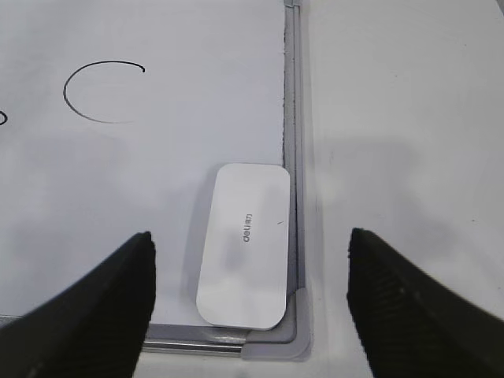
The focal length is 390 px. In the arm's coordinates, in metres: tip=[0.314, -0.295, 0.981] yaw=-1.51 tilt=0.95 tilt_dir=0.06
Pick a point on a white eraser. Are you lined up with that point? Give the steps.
White eraser: at (244, 244)
Going straight down, the gripper lands at: (246, 331)
Gap right in the image ≈ 0.000 m
Gap up in the image ≈ 0.058 m
Image right, in the arm's axes = (cos(yaw), sin(yaw)) = (cos(-1.51), sin(-1.51)) = (0.061, -0.998)
Image up, in the arm's axes = (-sin(yaw), cos(yaw)) = (0.998, 0.061)
Move = gap right × image right + gap up × image up = 0.000 × (0.061, -0.998) + 0.058 × (0.998, 0.061) = (0.058, 0.004) m
Goal = tip + move = (0.314, -0.295) + (0.058, 0.004) = (0.372, -0.291) m
Length of the move = √(0.058² + 0.004²) = 0.058 m
Lined up (within 0.02 m)? 0.058 ≥ 0.02, so no
